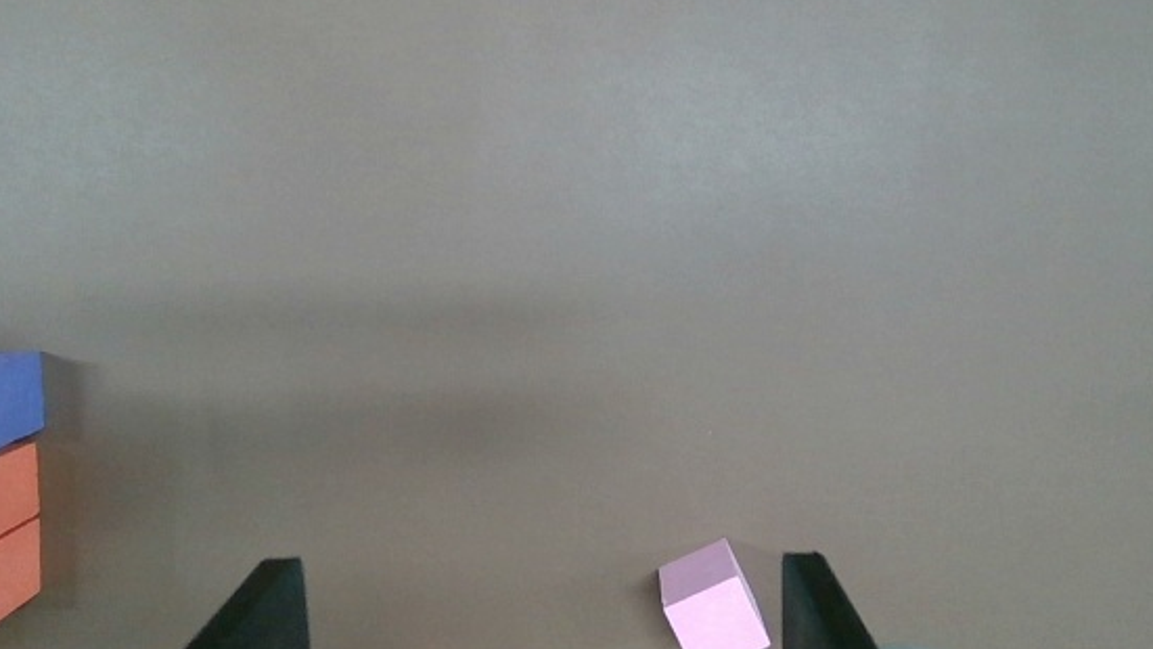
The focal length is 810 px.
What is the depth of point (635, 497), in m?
0.638
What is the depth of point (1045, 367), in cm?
62.7
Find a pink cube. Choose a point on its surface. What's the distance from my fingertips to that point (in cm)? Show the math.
Where the fingertips would meet: pixel (545, 566), depth ≈ 16.4 cm
Pink cube: pixel (708, 601), depth ≈ 58.5 cm
Forward = object depth − fingertip depth = 58.5 − 16.4 = 42.1 cm
Right of the fingertips ≈ 9.0 cm
Down from the fingertips ≈ 18.0 cm
Distance = √(forward² + right² + down²) = √(42.1² + 9.0² + 18.0²) = 46.7 cm
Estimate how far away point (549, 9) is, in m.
0.605
